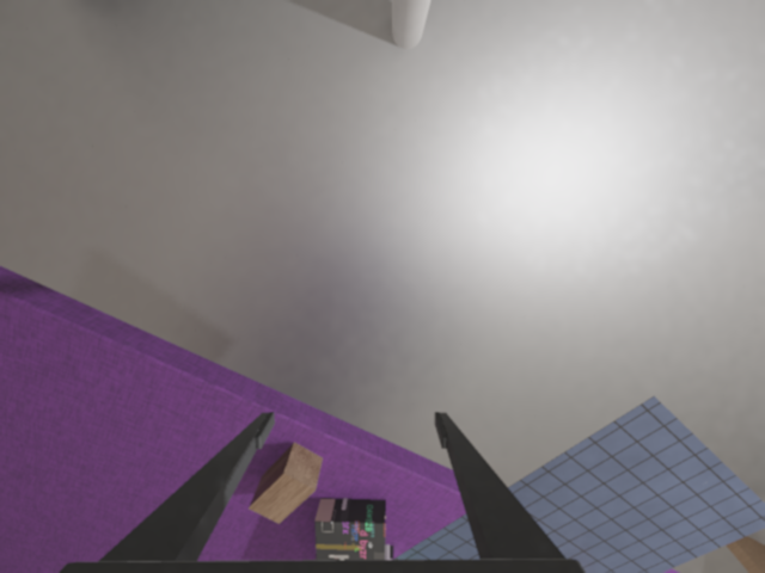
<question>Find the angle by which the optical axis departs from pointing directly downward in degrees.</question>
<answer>23</answer>
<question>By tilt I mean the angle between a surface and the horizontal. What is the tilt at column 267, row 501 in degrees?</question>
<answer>1</answer>
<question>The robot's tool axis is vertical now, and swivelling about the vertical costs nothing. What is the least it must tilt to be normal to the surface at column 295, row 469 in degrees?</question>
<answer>90</answer>
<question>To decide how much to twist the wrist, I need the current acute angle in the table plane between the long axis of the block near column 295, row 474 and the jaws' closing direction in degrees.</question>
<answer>52</answer>
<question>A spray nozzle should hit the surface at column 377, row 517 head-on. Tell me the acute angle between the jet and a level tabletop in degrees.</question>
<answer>11</answer>
